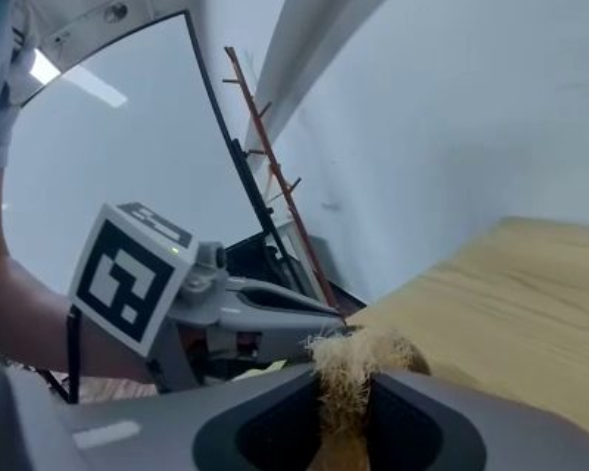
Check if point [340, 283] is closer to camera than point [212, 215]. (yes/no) no
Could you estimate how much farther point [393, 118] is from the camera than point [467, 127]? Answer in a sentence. Point [393, 118] is farther by 18 cm.
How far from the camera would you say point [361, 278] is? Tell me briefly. 122 cm, roughly.
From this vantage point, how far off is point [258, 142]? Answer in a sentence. That's 156 cm.
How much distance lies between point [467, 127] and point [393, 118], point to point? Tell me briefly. roughly 22 cm
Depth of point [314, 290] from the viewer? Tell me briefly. About 150 cm.
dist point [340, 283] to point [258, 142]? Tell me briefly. Roughly 119 cm in a straight line.
